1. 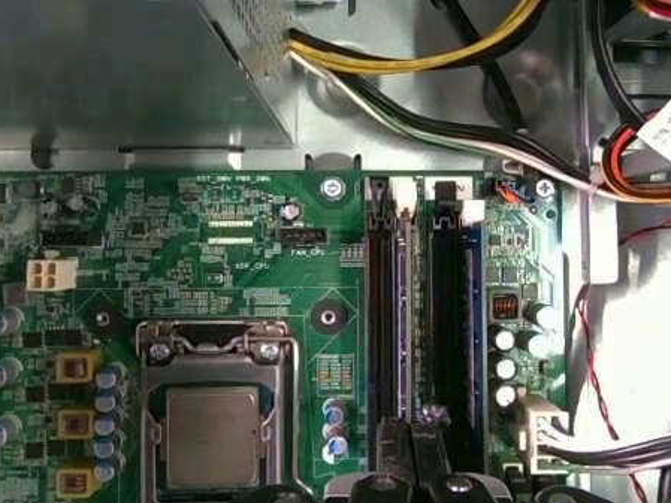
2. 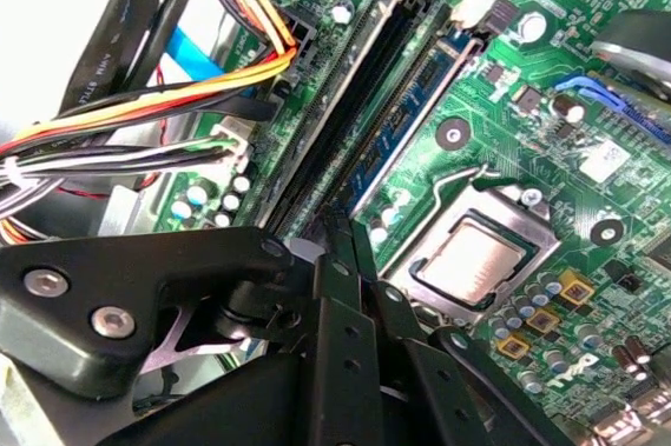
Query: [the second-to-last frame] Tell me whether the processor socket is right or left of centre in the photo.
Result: Left
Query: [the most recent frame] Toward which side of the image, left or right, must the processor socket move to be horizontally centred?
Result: Left
